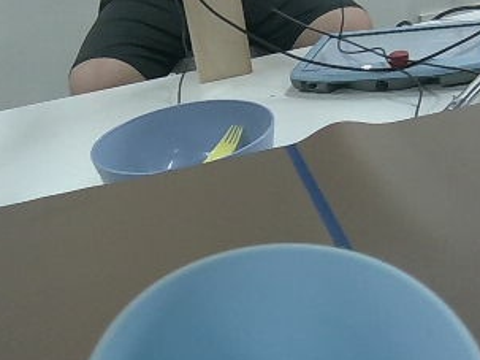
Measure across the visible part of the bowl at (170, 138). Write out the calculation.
Actual span ≈ 19.7 cm
Edge pixels: (90, 156), (271, 115)
Span in pixels = √((271 - 90)² + (156 - 115)²) = 186 px
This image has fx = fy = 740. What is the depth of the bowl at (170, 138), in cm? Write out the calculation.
Distance = focal length · actual span / span in pixels = 740 · 19.7 / 186 = 78.4 cm
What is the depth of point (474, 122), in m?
0.66
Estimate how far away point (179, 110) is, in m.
0.86
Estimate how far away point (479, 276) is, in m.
0.45
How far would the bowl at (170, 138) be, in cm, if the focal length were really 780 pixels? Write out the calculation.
Distance = focal length · actual span / span in pixels = 780 · 19.7 / 186 = 82.6 cm
